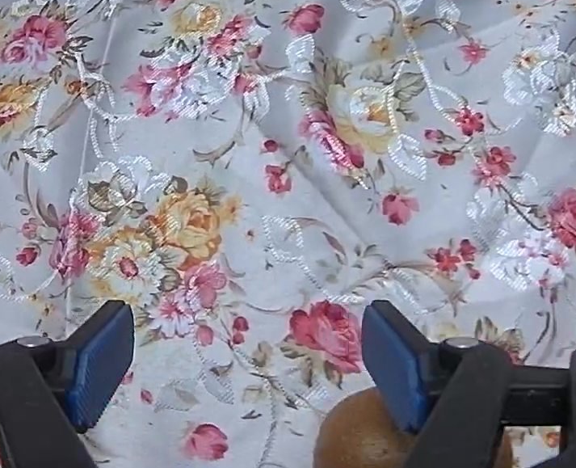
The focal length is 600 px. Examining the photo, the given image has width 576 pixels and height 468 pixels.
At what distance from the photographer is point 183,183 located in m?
0.214

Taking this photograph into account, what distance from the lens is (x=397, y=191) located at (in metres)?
0.215

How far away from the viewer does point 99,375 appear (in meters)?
0.109

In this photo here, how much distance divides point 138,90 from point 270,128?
0.054 metres

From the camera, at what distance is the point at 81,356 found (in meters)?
0.104

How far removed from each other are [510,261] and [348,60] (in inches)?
3.86

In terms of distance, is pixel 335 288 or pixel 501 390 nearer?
pixel 501 390

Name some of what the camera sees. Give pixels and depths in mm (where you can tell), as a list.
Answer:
- brown kiwi (363,443)
- floral cloth (164,51): 227 mm

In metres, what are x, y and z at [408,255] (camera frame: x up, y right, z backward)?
(-0.008, 0.042, -0.209)

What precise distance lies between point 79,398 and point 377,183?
0.473 ft

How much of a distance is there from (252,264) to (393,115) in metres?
0.077

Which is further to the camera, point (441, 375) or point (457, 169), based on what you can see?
point (457, 169)

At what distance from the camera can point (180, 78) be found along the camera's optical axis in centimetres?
22.4

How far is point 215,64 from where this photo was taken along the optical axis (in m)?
0.226

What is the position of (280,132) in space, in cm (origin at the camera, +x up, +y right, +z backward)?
(3.6, -0.2, -21.4)

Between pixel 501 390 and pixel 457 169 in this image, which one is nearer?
pixel 501 390

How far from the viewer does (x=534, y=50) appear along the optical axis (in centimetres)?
22.3

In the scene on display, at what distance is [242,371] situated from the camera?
198mm
